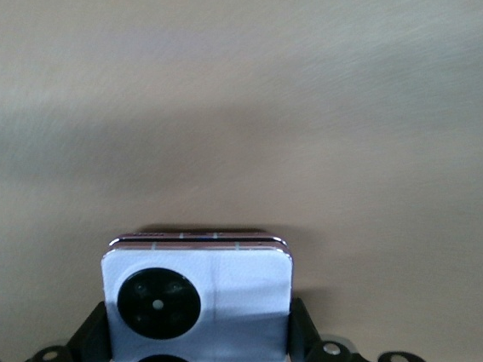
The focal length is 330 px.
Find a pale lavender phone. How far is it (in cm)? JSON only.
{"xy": [199, 307], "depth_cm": 13.1}
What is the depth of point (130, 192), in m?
0.145
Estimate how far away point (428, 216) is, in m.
0.141
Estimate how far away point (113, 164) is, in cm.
14.2
